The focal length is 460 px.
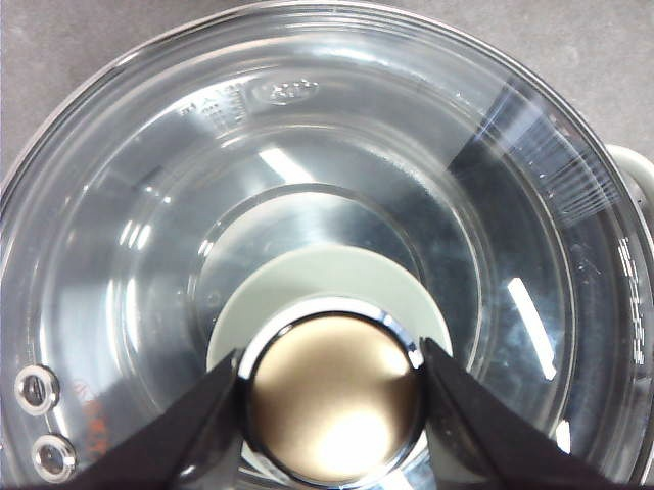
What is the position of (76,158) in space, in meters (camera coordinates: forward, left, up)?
(0.164, 0.093, 0.030)

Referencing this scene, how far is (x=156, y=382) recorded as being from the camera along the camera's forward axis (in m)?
0.251

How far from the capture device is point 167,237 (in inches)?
9.62

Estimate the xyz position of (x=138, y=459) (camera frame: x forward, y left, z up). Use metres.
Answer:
(0.073, 0.032, -0.034)

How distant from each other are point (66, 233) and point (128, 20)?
0.185 m

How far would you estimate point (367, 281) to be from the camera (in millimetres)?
143

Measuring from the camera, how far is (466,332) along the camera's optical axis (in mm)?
267

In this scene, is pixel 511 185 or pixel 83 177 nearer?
pixel 83 177

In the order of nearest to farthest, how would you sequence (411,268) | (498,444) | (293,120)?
(498,444) → (293,120) → (411,268)

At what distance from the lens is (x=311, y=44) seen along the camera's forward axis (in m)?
0.167

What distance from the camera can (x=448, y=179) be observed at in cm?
24.8

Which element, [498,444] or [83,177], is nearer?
[498,444]

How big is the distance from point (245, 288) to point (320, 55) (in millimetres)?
90

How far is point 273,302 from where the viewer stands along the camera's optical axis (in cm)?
13.8

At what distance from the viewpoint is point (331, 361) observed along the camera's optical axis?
112mm

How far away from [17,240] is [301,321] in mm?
113

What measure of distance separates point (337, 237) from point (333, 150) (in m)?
0.057

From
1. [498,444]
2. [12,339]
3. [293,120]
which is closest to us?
[498,444]

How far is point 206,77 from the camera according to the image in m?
0.170

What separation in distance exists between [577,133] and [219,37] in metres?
0.133

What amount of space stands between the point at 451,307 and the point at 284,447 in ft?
0.600

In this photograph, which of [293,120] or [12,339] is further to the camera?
[293,120]

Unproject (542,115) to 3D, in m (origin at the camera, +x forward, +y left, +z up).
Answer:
(0.173, -0.075, 0.048)
